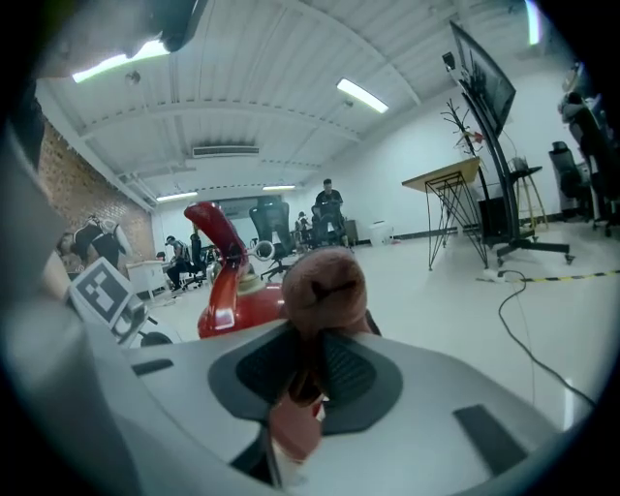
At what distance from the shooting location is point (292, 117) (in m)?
2.179

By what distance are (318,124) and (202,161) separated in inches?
100.42

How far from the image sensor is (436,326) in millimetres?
435

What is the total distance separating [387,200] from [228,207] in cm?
502.2

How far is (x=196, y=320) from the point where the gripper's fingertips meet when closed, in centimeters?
140.8

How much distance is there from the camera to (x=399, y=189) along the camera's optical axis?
284.1 centimetres

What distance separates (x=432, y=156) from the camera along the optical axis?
2061mm

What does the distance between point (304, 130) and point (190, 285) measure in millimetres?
4503

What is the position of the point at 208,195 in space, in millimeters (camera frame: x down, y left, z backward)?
(-1727, 3446, -4284)

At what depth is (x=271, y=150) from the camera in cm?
335.6

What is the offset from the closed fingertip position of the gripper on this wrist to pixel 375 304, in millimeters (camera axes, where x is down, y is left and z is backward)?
(296, -396, -675)

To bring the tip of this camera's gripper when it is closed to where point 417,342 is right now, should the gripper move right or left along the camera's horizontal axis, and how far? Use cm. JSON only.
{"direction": "right", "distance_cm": 40.6}

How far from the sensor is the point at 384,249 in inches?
98.78

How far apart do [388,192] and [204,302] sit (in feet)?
13.139

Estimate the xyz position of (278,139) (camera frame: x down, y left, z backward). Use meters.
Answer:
(-2.525, 0.734, -3.005)

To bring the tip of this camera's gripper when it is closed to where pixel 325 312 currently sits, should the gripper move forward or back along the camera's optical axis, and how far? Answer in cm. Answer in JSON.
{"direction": "back", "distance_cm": 2.0}

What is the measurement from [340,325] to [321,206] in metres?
2.618

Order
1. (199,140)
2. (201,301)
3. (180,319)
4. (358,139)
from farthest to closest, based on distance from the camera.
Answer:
(358,139)
(199,140)
(201,301)
(180,319)

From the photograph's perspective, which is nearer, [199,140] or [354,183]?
[199,140]

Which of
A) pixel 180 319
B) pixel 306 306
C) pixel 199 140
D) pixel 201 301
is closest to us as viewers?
pixel 306 306

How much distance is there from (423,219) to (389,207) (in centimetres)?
83.7

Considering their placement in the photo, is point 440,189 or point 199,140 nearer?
point 440,189

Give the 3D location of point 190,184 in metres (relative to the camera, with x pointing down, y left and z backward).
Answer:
(-1.860, 3.623, -3.527)

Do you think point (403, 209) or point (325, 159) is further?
point (325, 159)

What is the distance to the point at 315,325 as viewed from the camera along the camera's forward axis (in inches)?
3.52

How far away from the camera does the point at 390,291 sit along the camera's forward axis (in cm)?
88.9

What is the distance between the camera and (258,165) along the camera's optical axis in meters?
3.639
